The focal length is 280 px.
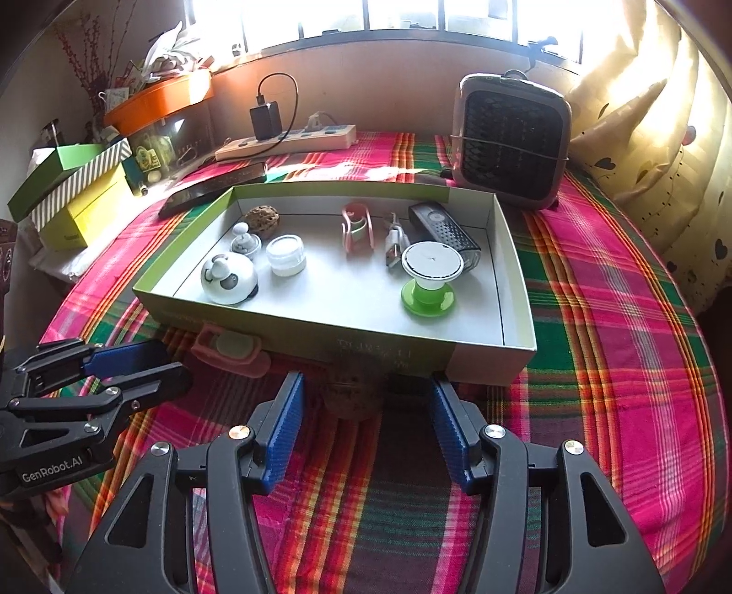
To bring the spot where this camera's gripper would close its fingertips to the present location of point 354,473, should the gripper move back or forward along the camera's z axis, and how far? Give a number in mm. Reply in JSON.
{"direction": "back", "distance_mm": 20}

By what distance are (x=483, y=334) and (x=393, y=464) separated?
87 millimetres

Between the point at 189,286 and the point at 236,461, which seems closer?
the point at 236,461

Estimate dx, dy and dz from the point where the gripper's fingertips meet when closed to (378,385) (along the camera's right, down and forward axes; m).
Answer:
(0.005, -0.001, -0.008)

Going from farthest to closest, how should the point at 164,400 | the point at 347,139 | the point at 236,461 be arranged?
the point at 347,139 > the point at 164,400 > the point at 236,461

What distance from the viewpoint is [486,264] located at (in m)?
0.187

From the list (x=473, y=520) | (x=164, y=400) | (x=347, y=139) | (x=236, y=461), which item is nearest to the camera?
(x=236, y=461)

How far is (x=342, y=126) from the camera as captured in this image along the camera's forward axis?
1.339 ft

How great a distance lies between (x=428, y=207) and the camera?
0.201 metres

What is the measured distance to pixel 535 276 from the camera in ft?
0.599

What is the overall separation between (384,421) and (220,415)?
8.6cm

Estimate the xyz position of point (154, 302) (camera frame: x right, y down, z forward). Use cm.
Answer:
(-13.5, -0.3, 14.6)

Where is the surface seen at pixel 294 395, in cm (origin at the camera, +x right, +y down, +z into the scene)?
(-2.6, 3.4, 10.1)

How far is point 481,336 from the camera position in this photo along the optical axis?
0.149 m

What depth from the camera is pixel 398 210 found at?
0.223 m

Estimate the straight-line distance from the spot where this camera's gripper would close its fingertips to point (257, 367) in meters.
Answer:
0.057

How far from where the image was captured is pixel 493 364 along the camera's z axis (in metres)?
0.115

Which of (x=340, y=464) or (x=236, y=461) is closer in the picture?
(x=236, y=461)

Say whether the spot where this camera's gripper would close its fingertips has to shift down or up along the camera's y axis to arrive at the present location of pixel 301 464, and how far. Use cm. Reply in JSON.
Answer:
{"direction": "down", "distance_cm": 3.6}

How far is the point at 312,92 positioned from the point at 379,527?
25.46 inches

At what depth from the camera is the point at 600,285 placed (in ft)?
0.566

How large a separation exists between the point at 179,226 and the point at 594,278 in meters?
0.429

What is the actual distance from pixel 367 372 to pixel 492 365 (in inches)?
2.21

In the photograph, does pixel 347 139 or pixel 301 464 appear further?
pixel 347 139

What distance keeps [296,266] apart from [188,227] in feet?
0.336

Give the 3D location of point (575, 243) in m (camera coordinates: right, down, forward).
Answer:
(0.201, -0.060, 0.208)

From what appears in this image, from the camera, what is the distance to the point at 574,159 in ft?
1.170
